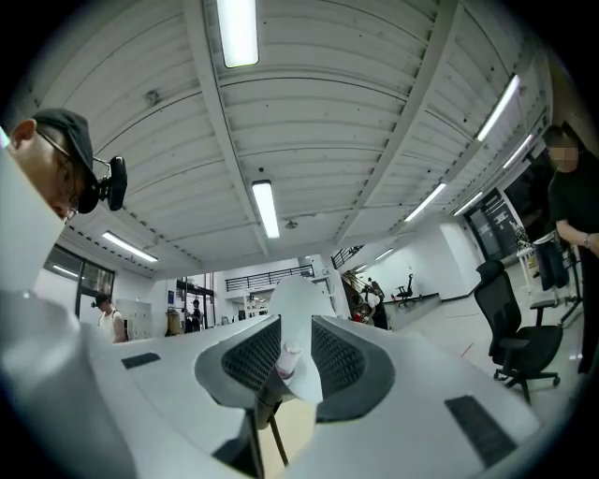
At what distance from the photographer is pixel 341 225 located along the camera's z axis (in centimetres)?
331.7

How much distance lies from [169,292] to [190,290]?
1208 mm

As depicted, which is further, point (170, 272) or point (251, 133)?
point (170, 272)

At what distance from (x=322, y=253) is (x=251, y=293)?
6.859 ft

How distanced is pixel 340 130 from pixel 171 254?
143.02 inches

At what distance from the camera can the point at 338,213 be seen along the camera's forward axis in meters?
2.83

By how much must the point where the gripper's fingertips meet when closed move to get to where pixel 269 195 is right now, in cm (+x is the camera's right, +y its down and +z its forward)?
(-29.7, -59.3, 141.9)

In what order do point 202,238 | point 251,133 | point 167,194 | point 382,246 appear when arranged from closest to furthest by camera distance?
point 251,133 < point 167,194 < point 202,238 < point 382,246

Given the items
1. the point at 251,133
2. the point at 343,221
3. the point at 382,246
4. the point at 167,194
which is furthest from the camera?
the point at 382,246

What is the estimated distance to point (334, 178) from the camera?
195.8 cm

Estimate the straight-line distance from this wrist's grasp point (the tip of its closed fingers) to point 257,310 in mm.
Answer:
3123

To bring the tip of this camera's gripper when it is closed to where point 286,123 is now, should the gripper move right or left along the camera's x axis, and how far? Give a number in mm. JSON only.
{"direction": "left", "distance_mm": 86}

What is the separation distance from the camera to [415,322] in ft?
9.45

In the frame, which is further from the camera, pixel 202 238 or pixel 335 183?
pixel 202 238

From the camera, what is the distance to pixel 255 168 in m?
1.56

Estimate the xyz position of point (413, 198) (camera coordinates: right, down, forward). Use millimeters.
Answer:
(2796, -1088, 2746)

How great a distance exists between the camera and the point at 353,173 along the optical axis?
1916 millimetres

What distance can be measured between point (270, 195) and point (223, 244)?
6.690ft

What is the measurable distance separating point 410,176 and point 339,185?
1.48m

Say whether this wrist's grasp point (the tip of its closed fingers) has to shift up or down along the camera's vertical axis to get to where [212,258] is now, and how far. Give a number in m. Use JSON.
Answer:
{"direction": "down", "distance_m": 0.336}

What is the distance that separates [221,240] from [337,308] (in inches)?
117.55

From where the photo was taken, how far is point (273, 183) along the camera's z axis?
1.84 meters

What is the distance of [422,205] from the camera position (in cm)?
221.3

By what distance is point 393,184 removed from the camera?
7.408ft

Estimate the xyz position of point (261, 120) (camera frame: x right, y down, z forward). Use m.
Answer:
(-0.328, -1.178, 1.073)

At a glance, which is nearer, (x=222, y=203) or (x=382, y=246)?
(x=222, y=203)

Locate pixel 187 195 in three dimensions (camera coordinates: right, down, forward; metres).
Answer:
(-1.475, -0.657, 1.600)
